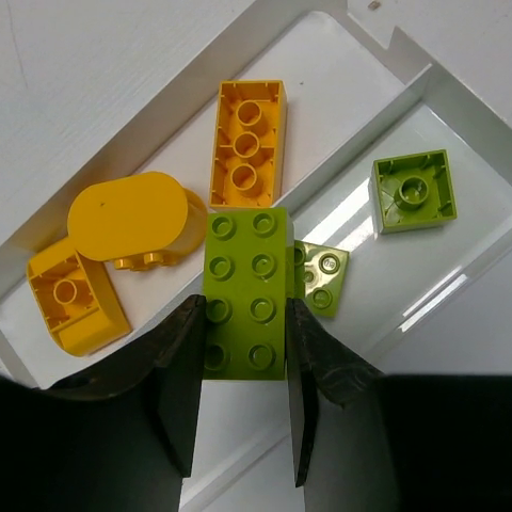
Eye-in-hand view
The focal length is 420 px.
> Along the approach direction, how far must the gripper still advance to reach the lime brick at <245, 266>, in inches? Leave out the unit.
0.5
